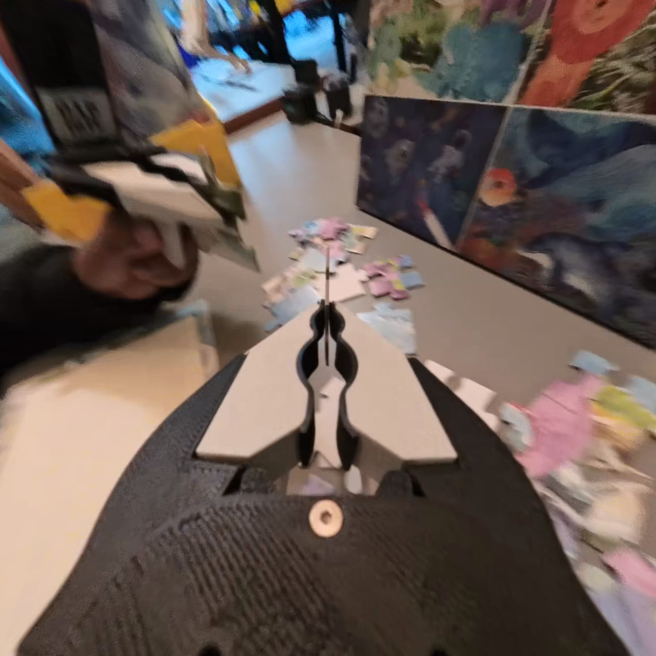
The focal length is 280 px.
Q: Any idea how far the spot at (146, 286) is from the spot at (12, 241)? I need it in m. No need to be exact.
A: 3.79 meters
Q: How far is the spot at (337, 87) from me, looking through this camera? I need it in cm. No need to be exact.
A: 52 centimeters
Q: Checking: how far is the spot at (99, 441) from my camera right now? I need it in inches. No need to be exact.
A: 9 inches
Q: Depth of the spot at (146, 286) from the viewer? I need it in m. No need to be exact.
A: 0.25 meters
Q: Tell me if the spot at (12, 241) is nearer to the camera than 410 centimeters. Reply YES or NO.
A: YES
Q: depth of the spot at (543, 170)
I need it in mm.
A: 186 millimeters
